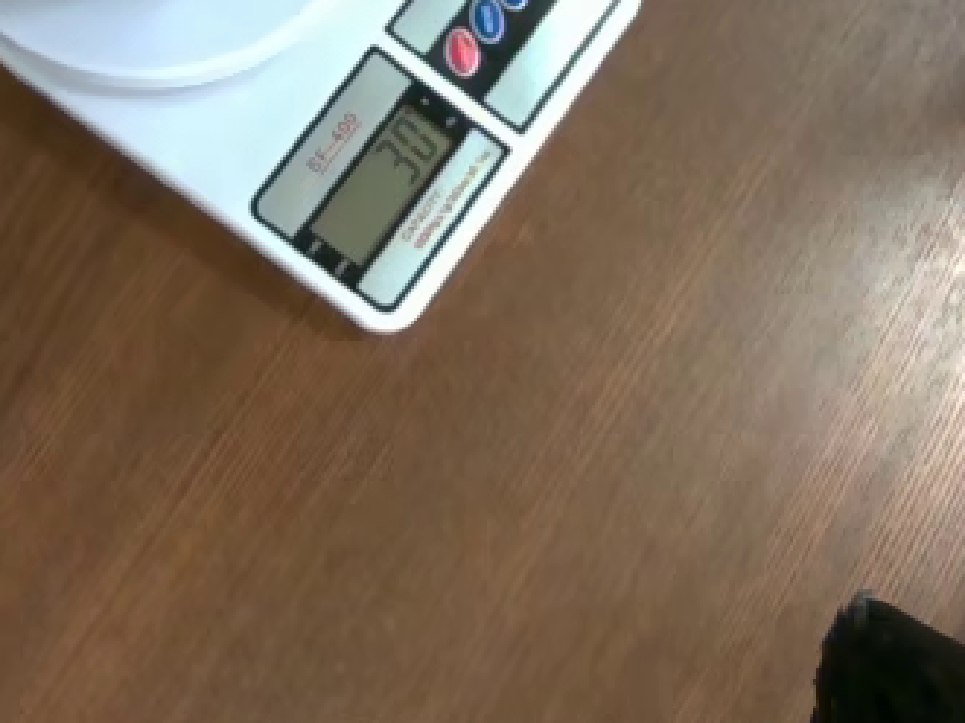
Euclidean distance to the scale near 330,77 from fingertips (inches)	9.1
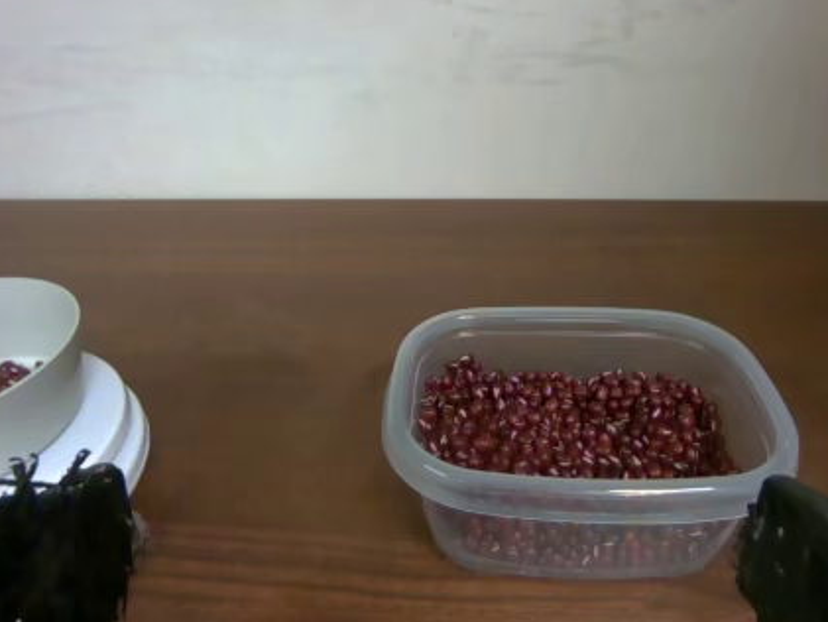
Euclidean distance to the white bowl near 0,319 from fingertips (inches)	12.9
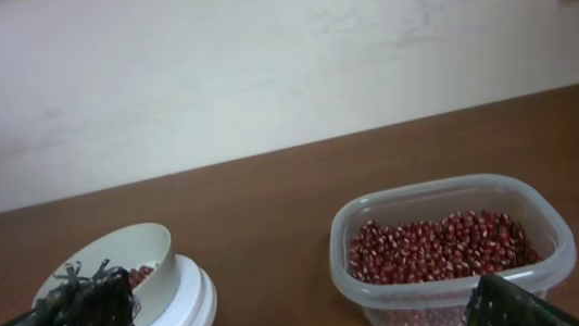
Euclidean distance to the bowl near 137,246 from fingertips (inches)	12.9
